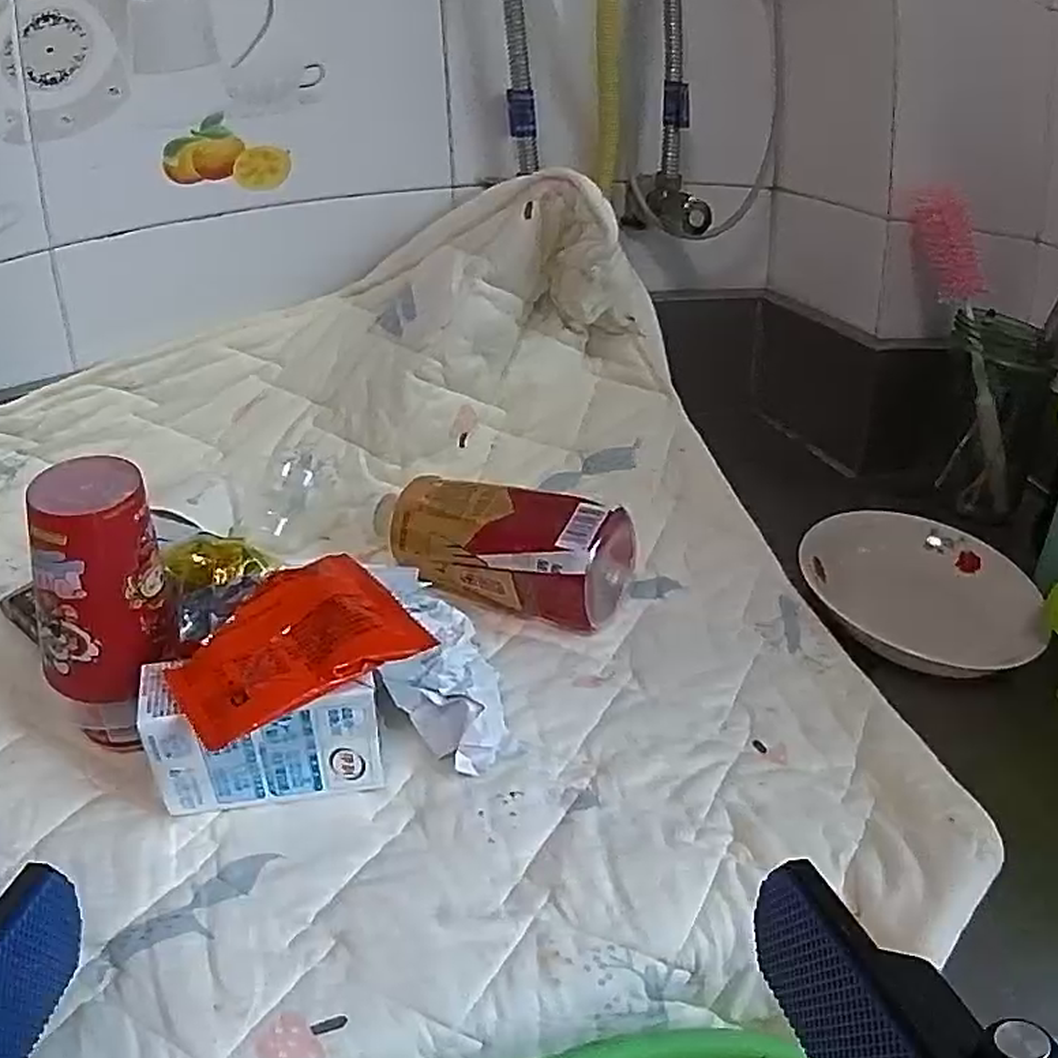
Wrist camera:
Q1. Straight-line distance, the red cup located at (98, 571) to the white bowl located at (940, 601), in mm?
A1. The straight-line distance between the red cup located at (98, 571) and the white bowl located at (940, 601) is 519 mm.

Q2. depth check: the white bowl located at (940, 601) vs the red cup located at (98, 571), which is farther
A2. From the camera's viewpoint, the farther of the white bowl located at (940, 601) and the red cup located at (98, 571) is the white bowl.

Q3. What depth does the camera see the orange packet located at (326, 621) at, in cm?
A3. The depth of the orange packet located at (326, 621) is 37.3 cm.

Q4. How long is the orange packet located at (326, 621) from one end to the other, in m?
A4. The maximum extent of the orange packet located at (326, 621) is roughly 0.108 m.

